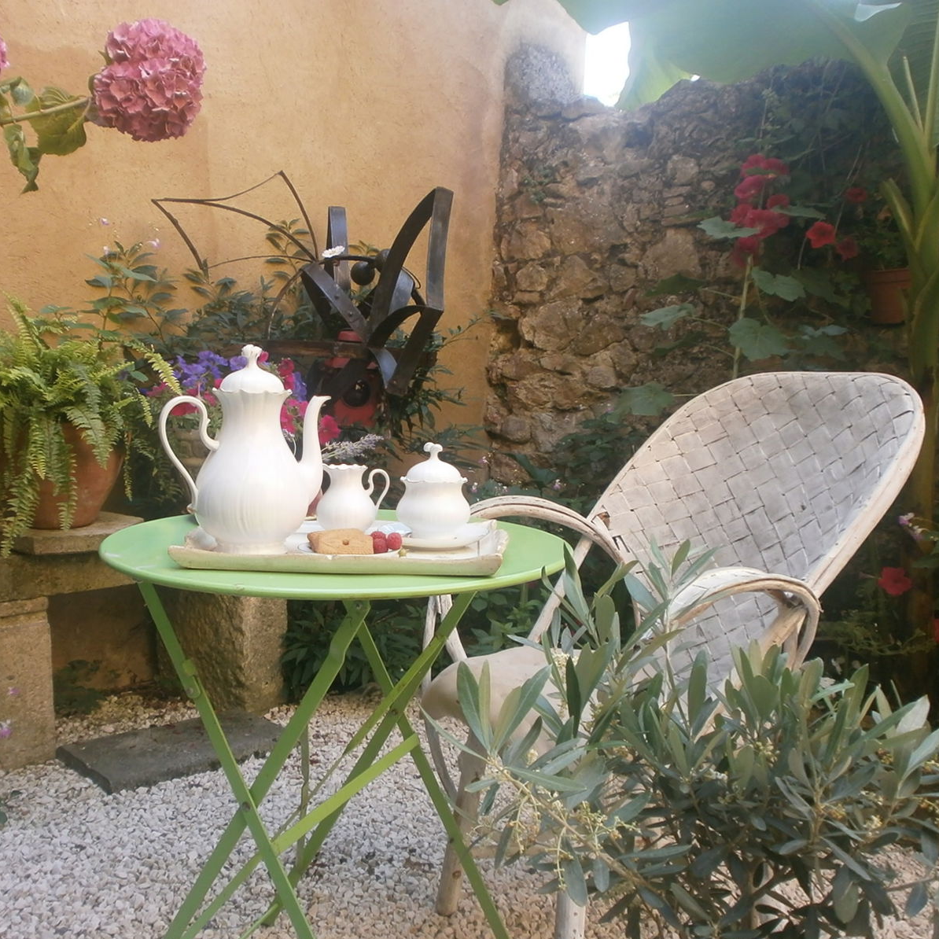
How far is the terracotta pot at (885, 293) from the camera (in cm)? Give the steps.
Opposite edges: (888, 268), (888, 325)
Physical size ≈ 14.3 cm
Size in pixels = 325 − 268 = 57 px
Focal length ≈ 980 px
Distance from the camera = focal length × physical size ÷ size in pixels = 980 × 14.3 ÷ 57 = 245.9 cm
